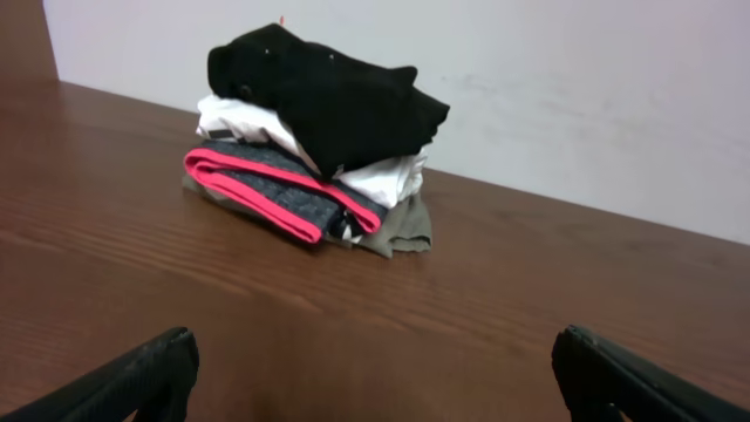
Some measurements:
the white garment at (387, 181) depth along approach from the fingertips	26 cm
